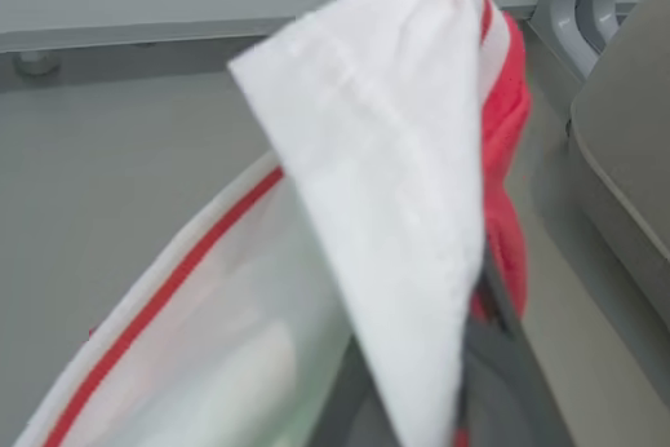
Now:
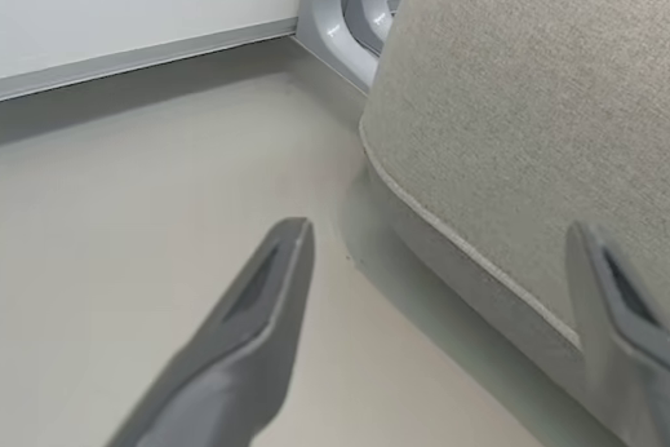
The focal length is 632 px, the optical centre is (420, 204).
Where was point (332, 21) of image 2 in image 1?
[564, 14]
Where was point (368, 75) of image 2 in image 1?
[586, 66]
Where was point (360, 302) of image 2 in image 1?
[537, 248]
